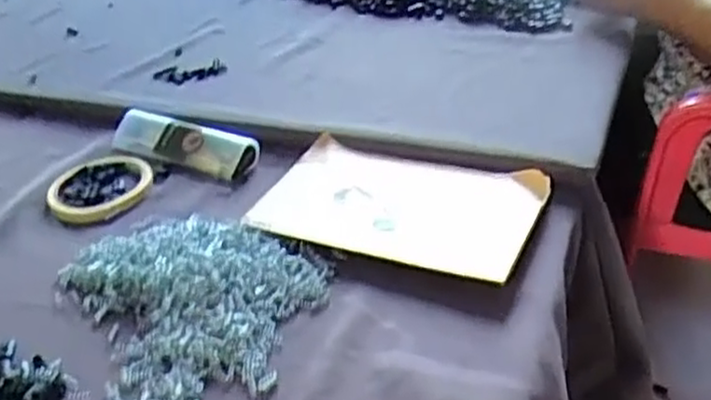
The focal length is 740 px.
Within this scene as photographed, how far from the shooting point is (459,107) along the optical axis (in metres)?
0.858

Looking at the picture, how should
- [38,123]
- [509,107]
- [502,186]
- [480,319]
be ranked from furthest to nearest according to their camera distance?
[509,107] → [38,123] → [502,186] → [480,319]

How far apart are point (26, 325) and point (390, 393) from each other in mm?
262

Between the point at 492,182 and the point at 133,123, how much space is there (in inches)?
14.24

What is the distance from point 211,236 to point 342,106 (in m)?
0.322

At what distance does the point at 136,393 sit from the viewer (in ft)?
1.442

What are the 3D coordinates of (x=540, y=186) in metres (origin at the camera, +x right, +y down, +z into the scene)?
(0.149, -0.011, 0.604)

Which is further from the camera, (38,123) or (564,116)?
(564,116)

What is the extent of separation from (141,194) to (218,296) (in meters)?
0.190

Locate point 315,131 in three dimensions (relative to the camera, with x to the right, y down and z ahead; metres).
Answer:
(-0.039, -0.066, 0.716)

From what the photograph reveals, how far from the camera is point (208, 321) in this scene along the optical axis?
479 mm

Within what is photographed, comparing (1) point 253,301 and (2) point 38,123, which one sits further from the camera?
(2) point 38,123

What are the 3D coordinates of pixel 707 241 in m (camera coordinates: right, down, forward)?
(0.430, 0.050, 0.926)

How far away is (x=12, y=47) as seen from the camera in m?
0.965

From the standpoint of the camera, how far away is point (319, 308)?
1.663 ft

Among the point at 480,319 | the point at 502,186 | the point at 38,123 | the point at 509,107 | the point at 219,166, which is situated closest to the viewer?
the point at 480,319

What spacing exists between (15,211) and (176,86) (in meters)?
0.260

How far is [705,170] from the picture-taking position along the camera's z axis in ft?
2.890

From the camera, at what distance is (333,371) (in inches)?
17.99

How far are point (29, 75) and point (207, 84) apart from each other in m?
0.227

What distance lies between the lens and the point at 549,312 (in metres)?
0.492

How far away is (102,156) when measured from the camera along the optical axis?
719 mm

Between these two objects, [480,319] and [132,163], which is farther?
[132,163]
